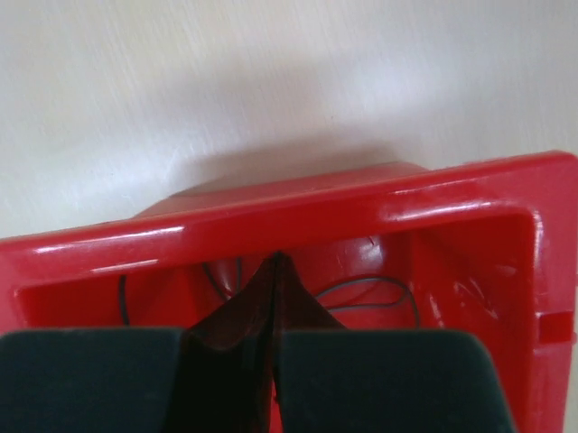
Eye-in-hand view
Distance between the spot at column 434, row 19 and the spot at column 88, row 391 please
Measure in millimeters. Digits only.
149

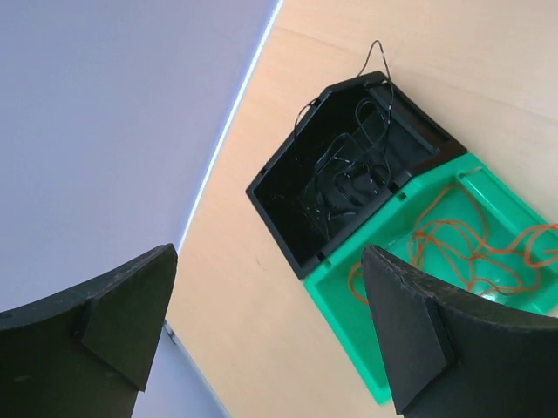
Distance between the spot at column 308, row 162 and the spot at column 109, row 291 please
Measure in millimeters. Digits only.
312

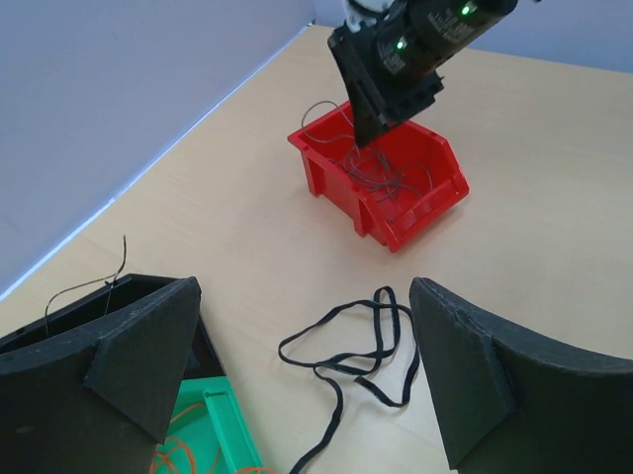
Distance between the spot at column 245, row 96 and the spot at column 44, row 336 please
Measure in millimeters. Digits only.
478

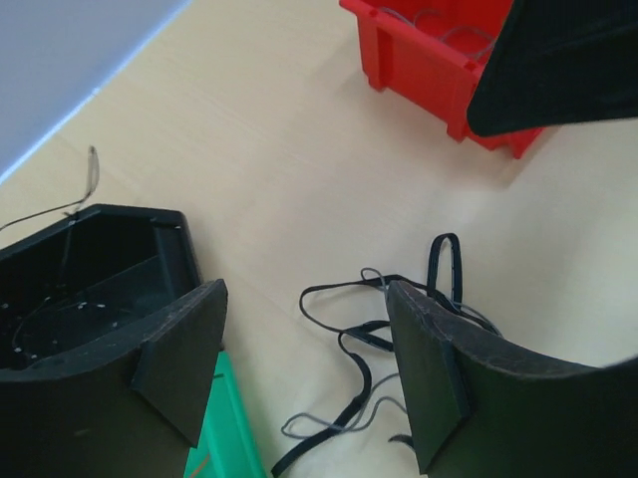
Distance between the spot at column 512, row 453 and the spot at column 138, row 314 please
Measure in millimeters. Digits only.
306

